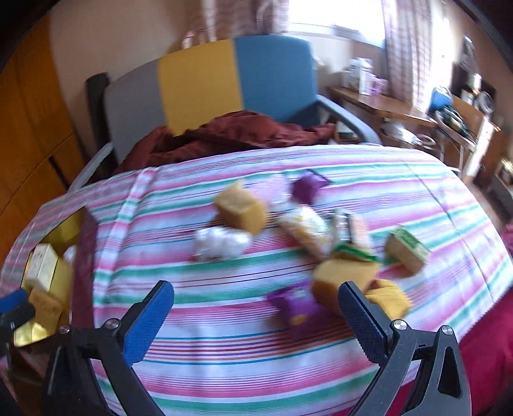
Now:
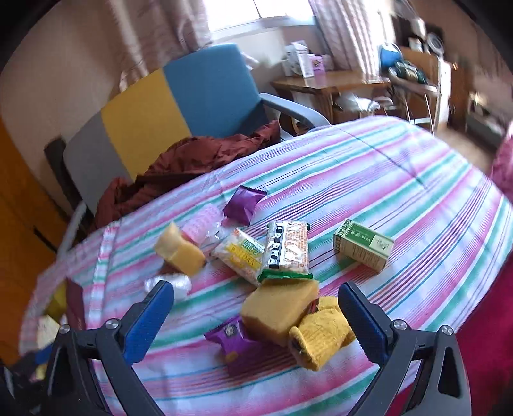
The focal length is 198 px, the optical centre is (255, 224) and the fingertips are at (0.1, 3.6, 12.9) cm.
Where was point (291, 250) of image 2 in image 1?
[359, 234]
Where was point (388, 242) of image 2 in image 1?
[427, 251]
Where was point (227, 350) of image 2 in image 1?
[295, 312]
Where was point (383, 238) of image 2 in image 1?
[424, 247]
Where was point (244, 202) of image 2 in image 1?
[312, 183]
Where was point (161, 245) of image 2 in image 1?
[225, 198]
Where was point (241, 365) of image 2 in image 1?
[304, 330]
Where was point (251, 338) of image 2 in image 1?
[320, 303]
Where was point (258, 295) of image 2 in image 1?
[333, 264]
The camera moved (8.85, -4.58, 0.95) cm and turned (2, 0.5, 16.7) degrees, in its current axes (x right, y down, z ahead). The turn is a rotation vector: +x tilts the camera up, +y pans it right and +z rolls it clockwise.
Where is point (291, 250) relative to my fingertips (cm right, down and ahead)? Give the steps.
In image 1: (359, 234)
Lens distortion: too large to triangulate
Estimated depth ~ 21.1 cm
Right of the camera = (x - centre x) * depth / focal length = (291 - 255) * 21.1 / 198 = 3.8 cm
Down from the camera = (y - centre y) * depth / focal length = (250 - 224) * 21.1 / 198 = 2.8 cm
Offset = (right, down, depth) - fingertips = (3.8, 2.8, 21.1) - (0.1, 3.6, 12.9) = (3.7, -0.8, 8.2) cm
If I closed now, would that point be between the fingertips? no
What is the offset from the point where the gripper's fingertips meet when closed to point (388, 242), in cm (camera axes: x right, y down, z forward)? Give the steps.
In image 1: (427, 251)
Lens distortion: too large to triangulate
Estimated depth ~ 18.5 cm
Right of the camera ~ 15.0 cm
Down from the camera ~ 2.1 cm
Offset = (right, down, depth) - fingertips = (15.0, 2.1, 18.5) - (0.1, 3.6, 12.9) = (14.9, -1.5, 5.6) cm
If I closed now, would that point be between the fingertips? no
